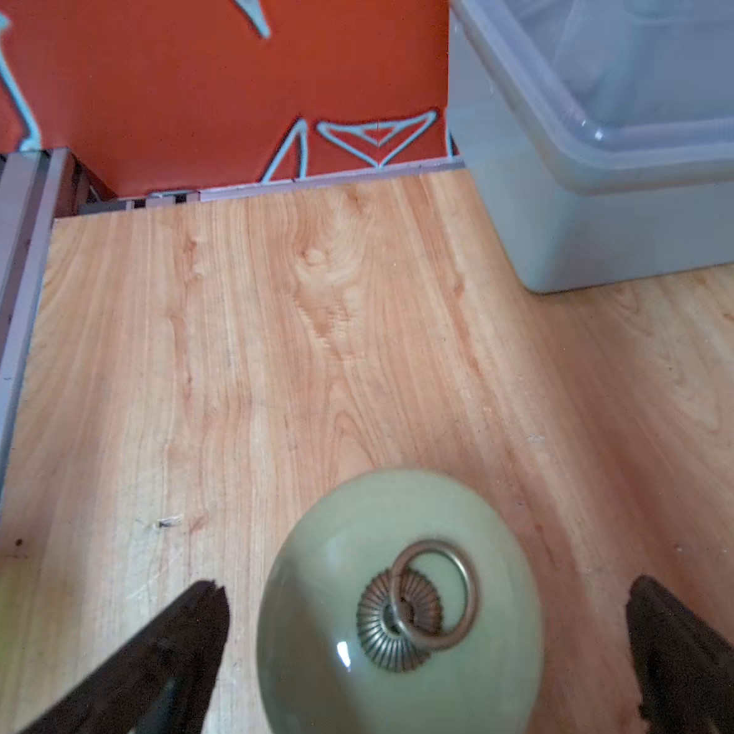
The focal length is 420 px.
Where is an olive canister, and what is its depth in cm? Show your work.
Position in the image: (316, 582)
Endpoints: (260, 607), (540, 607)
Span in the image = 540 - 260 = 280 px
Real span ~ 7.5 cm
Distance from the camera = focal length * real span / span in the image = 420 * 7.5 / 280 = 11.2 cm
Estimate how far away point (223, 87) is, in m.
0.32
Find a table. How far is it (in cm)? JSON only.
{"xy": [355, 324], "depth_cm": 26.5}
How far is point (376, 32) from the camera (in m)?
0.33
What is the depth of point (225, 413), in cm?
23.0
